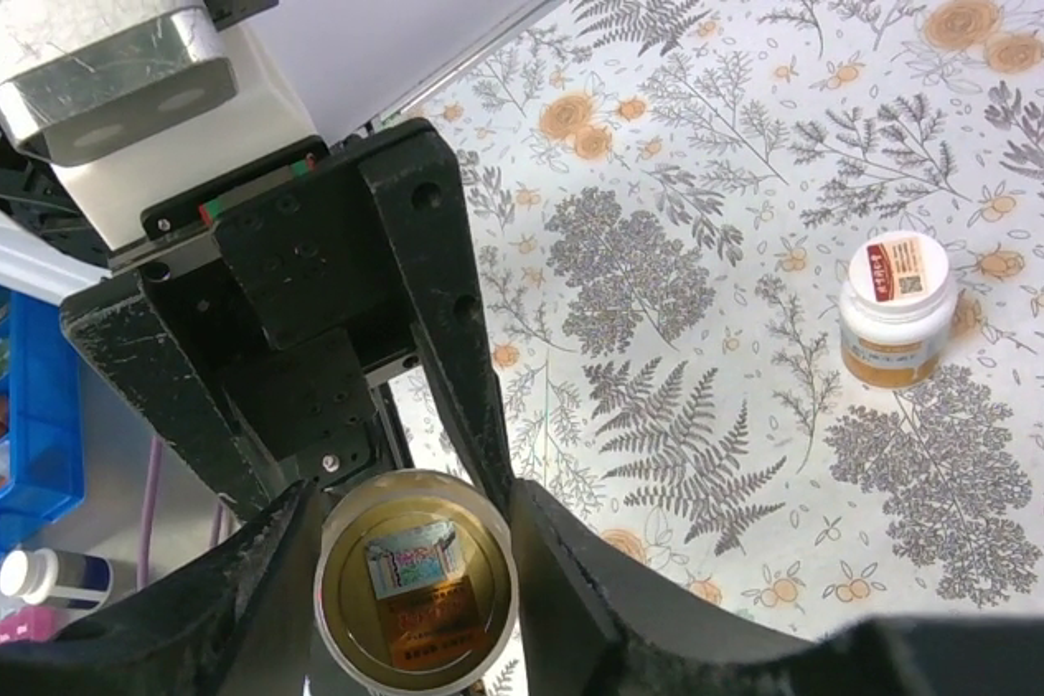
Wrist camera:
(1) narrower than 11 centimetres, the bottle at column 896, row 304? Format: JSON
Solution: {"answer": true}
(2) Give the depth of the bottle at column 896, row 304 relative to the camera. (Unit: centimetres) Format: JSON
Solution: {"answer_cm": 32.5}
